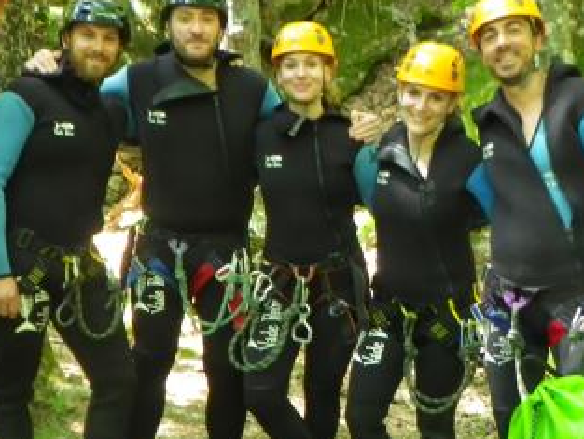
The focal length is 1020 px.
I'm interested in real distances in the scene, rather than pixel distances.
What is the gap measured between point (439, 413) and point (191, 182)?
1408 millimetres

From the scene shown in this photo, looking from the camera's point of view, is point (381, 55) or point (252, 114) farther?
point (381, 55)

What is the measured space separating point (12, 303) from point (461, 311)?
70.4 inches

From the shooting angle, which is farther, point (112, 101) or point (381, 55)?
point (381, 55)

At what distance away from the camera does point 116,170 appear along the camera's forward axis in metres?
12.0

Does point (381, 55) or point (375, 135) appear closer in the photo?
point (375, 135)

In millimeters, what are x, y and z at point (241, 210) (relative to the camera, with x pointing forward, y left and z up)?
(4422, 219, 40)

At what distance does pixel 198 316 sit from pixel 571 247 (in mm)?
1596

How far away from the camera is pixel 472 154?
4.09 metres

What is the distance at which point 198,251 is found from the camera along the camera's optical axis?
4.32 metres

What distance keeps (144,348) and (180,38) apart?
4.36ft

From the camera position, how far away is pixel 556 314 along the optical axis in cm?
376

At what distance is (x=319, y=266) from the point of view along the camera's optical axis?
432cm

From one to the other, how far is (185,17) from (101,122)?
561mm

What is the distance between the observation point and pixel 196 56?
14.1ft

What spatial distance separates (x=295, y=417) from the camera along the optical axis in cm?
437

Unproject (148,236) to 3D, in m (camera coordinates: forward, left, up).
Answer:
(4.40, 0.62, -0.07)

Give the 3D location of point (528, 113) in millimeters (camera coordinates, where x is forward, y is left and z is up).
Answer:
(3831, -887, 398)

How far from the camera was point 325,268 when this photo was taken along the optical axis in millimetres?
4326

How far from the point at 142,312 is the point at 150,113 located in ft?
2.79

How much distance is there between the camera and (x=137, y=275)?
4.33 meters
